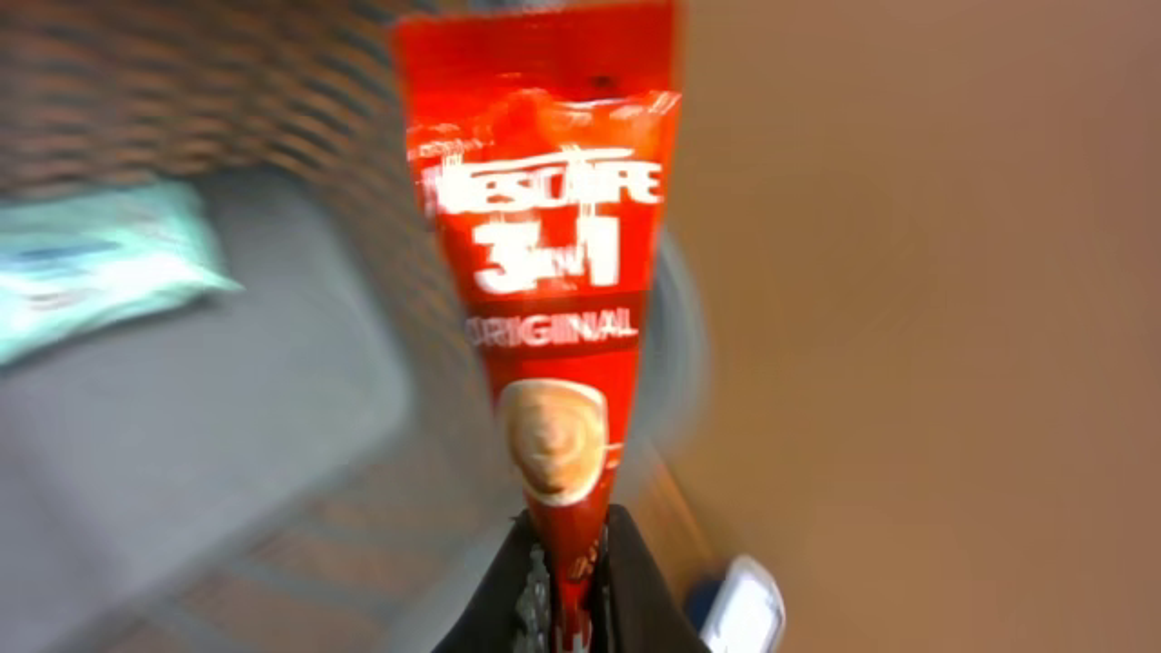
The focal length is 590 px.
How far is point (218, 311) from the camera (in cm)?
38.1
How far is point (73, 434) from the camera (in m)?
0.318
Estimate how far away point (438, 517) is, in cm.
49.5
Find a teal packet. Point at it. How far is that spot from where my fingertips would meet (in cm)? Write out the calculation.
Where the fingertips would meet: at (576, 536), depth ≈ 9.5 cm
Teal packet: at (111, 256), depth ≈ 32.9 cm
Ahead = object depth - fingertip depth = 32.9 - 9.5 = 23.4 cm
Right of the fingertips ≈ -26.5 cm
Down from the fingertips ≈ -7.4 cm
Straight-line distance = sqrt(ahead^2 + right^2 + down^2) = sqrt(23.4^2 + (-26.5)^2 + (-7.4)^2) = 36.1 cm
